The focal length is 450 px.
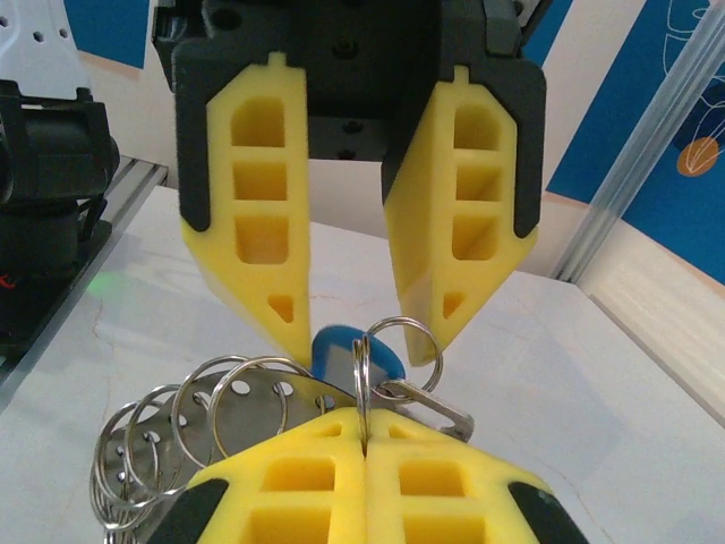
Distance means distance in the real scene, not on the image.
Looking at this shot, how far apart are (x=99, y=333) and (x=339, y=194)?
434mm

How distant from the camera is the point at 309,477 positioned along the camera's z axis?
2.88 inches

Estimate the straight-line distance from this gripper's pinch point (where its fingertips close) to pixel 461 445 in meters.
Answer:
0.025

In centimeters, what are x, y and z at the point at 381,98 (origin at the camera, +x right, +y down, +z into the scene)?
(0.6, -5.1, 13.0)

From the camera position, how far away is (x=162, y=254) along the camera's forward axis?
1.491ft

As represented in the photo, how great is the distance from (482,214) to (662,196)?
769 millimetres

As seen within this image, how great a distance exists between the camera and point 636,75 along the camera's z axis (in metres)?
0.683

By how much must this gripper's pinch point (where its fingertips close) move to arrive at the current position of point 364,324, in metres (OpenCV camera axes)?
(0.003, 0.021, 0.372)

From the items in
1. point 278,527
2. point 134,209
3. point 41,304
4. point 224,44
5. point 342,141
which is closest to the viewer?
point 278,527

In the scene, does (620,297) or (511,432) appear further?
(620,297)

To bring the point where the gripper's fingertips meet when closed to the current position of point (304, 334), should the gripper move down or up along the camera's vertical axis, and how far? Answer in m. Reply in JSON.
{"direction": "up", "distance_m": 0.020}

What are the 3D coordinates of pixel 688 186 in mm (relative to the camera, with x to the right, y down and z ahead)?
(498, -130, 669)

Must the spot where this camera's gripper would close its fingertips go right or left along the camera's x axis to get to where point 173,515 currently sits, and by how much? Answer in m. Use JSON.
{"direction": "left", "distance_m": 0.025}

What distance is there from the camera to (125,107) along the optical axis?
1.968ft

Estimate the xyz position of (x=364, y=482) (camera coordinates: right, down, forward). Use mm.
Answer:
(1, 30, 64)

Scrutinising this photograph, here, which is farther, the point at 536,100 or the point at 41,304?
the point at 41,304

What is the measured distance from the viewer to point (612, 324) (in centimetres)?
68.7

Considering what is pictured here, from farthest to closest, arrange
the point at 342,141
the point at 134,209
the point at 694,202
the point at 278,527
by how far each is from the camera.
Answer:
the point at 694,202
the point at 134,209
the point at 342,141
the point at 278,527

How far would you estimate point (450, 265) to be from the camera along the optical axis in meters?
0.101

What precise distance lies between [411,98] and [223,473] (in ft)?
0.326

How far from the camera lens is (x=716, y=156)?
63.9cm

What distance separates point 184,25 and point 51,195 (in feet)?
0.830

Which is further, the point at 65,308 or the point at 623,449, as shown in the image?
the point at 623,449

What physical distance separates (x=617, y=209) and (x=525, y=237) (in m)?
0.795

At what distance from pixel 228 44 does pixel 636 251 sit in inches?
31.69

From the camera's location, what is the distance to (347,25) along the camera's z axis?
0.107 meters

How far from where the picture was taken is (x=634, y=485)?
0.387m
